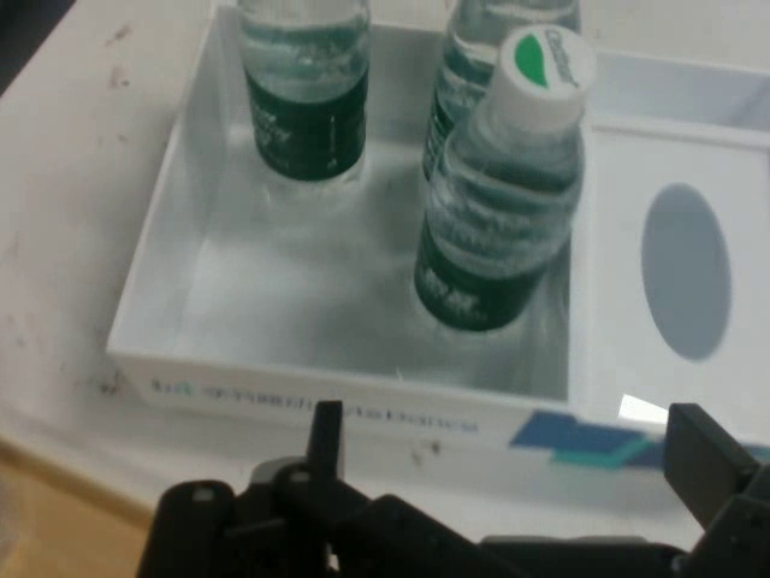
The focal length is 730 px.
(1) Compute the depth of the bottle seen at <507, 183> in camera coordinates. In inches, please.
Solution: about 10.1 inches
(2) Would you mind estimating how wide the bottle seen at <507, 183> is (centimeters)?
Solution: about 5.3 centimeters
